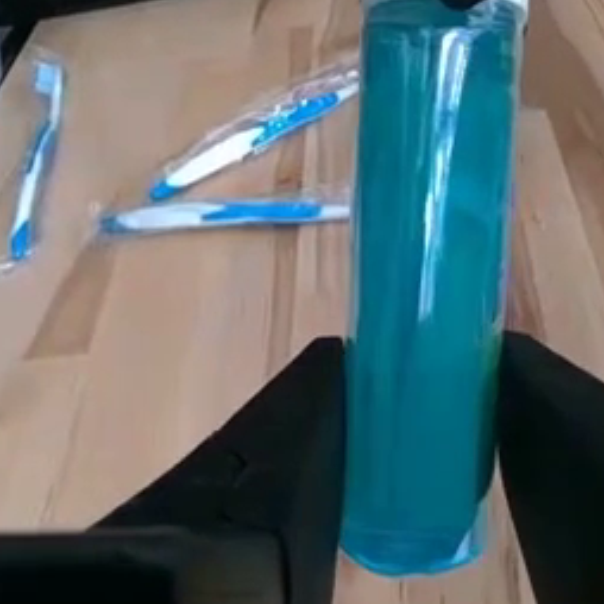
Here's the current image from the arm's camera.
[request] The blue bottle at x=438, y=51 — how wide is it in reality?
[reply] roughly 19 millimeters
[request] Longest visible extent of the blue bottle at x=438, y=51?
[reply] roughly 67 millimeters
